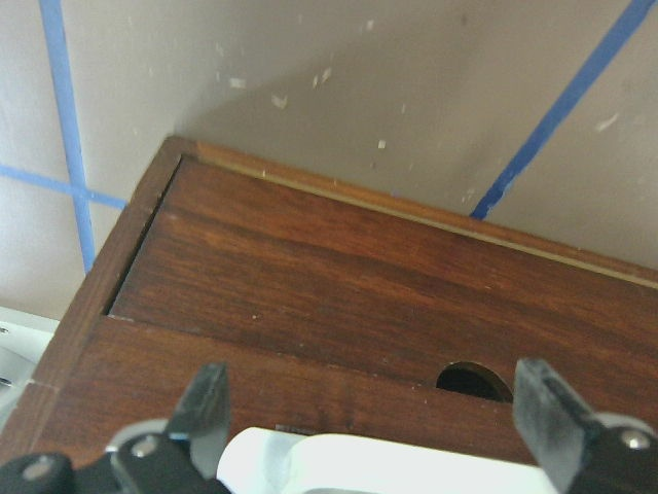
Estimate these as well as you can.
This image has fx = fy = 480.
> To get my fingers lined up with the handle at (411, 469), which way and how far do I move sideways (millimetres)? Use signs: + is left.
-15
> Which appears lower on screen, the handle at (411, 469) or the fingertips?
the handle at (411, 469)
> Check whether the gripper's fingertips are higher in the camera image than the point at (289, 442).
yes
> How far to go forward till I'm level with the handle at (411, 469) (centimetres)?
0.6
